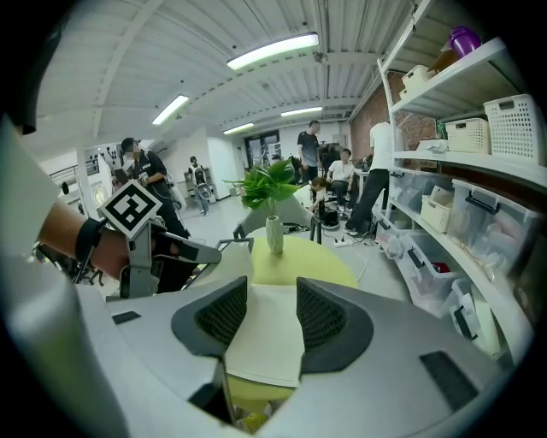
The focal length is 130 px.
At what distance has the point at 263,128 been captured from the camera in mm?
4584

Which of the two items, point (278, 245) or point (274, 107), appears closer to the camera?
point (278, 245)

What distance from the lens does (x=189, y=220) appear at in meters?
2.980

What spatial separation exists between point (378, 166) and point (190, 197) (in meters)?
5.185

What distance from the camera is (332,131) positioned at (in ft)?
13.923

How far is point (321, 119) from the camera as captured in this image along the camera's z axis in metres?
4.073

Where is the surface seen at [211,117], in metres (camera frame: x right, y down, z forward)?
(-1.990, -3.078, 3.262)

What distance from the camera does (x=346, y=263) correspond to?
114.8 centimetres

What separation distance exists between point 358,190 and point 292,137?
3668 millimetres

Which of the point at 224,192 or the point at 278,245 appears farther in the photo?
the point at 224,192

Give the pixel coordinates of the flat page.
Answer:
(263, 336)

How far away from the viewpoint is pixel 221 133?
4.216m

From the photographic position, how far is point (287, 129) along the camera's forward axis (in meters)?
4.519

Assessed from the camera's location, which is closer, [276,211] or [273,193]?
[273,193]

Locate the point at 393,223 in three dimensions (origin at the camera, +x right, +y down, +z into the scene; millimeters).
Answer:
(1219, 93, 1031)

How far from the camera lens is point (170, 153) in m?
4.114

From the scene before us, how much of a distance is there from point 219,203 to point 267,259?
4.271 meters

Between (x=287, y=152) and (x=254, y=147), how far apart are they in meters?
1.408
